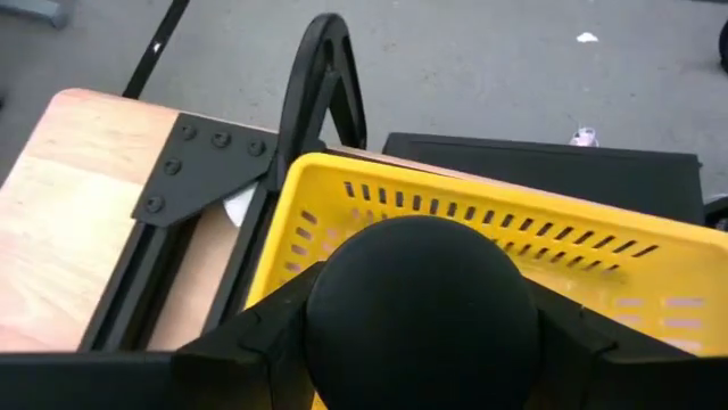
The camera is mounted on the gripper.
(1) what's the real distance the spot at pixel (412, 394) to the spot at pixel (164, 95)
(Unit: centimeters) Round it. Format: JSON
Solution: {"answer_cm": 135}
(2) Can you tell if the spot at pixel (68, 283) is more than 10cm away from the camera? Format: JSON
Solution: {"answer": true}
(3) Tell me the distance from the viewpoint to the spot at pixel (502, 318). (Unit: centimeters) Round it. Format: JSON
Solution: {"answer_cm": 7}
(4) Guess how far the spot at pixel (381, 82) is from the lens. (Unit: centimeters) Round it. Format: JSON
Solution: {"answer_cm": 108}
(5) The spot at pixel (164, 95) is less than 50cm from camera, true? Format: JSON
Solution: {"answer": false}
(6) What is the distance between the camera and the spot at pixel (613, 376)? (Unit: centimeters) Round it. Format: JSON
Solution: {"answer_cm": 5}
